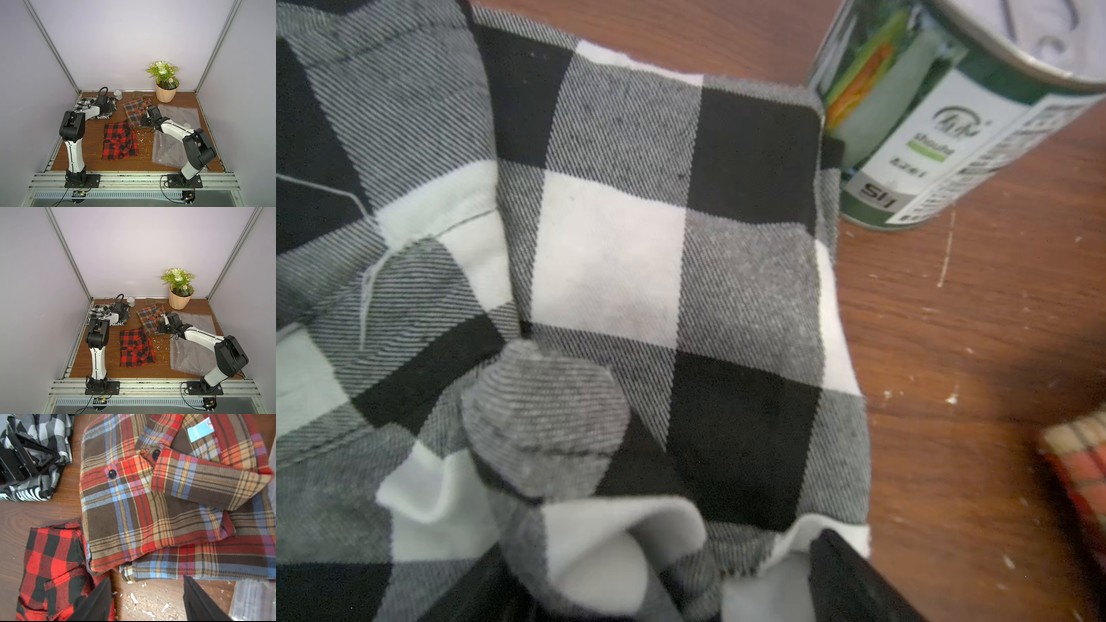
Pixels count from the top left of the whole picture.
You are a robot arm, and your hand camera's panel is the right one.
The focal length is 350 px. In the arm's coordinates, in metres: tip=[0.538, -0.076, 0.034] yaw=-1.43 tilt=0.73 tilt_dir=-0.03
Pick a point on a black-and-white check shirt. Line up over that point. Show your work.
Black-and-white check shirt: at (602, 242)
Where the gripper would land: (667, 518)
Offset right in the picture ≈ -0.020 m
Offset up in the picture ≈ 0.070 m
Picture right, in the arm's axes = (cos(yaw), sin(yaw)) = (cos(-1.43), sin(-1.43)) = (0.140, -0.990)
Picture up, in the arm's axes = (-sin(yaw), cos(yaw)) = (0.990, 0.140)
Move = offset right · picture right + offset up · picture up = -0.020 · (0.140, -0.990) + 0.070 · (0.990, 0.140) = (0.067, 0.030) m
Goal = tip + move = (0.538, -0.076) + (0.067, 0.030) = (0.605, -0.046) m
Distance to move = √(0.067² + 0.030²) = 0.073 m
Already lined up (within 0.02 m)? 0.073 ≥ 0.02, so no
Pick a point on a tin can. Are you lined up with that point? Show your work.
Tin can: at (923, 134)
Where the gripper would land: (667, 518)
Offset right in the picture ≈ 0.074 m
Offset up in the picture ≈ 0.102 m
Picture right, in the arm's axes = (cos(yaw), sin(yaw)) = (cos(-1.43), sin(-1.43)) = (0.140, -0.990)
Picture up, in the arm's axes = (-sin(yaw), cos(yaw)) = (0.990, 0.140)
Move = offset right · picture right + offset up · picture up = 0.074 · (0.140, -0.990) + 0.102 · (0.990, 0.140) = (0.111, -0.059) m
Goal = tip + move = (0.538, -0.076) + (0.111, -0.059) = (0.649, -0.135) m
Distance to move = √(0.111² + (-0.059)²) = 0.126 m
Lined up (within 0.02 m)? 0.126 ≥ 0.02, so no
